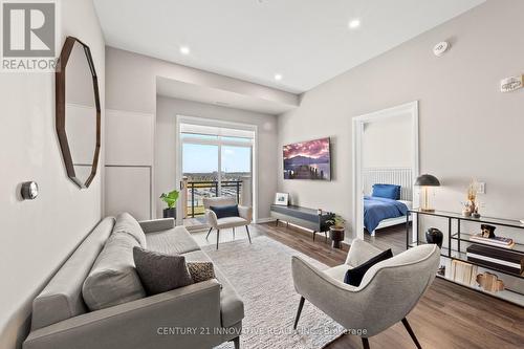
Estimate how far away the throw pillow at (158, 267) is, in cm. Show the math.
Endpoints: (136, 269), (188, 269)
True size ≈ 29.9 cm
Size in the image = 188 - 136 = 52 px
Focal length ≈ 210 px
Depth = focal length × true size / size in the image = 210 × 29.9 / 52 = 120.8 cm
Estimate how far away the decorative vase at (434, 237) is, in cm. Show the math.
Endpoints: (438, 229), (439, 247)
True size ≈ 21.3 cm
Size in the image = √((439 - 438)² + (247 - 229)²) = 18 px
Depth = focal length × true size / size in the image = 210 × 21.3 / 18 = 248.5 cm
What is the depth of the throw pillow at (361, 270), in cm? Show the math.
Endpoints: (348, 284), (390, 248)
True size ≈ 36.3 cm
Size in the image = √((390 - 348)² + (284 - 248)²) = 55 px
Depth = focal length × true size / size in the image = 210 × 36.3 / 55 = 138.6 cm
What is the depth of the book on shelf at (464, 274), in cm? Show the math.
Endpoints: (450, 269), (476, 276)
True size ≈ 28.4 cm
Size in the image = √((476 - 450)² + (276 - 269)²) = 27 px
Depth = focal length × true size / size in the image = 210 × 28.4 / 27 = 220.9 cm
